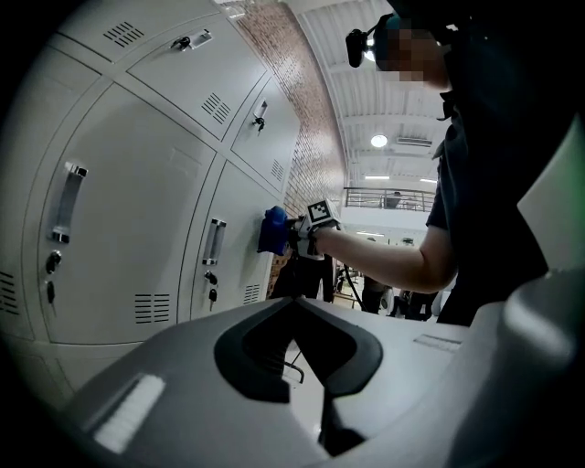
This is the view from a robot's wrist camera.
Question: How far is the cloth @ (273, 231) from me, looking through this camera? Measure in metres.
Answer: 0.395 m.

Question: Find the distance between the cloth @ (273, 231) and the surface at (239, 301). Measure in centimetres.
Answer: 23.4 cm.

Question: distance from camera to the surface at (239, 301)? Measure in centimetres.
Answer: 37.2 cm.

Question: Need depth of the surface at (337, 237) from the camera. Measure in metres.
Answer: 0.337 m.

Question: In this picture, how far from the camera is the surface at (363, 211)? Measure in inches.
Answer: 175.9 in.

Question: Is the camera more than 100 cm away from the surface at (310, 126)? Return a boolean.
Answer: True

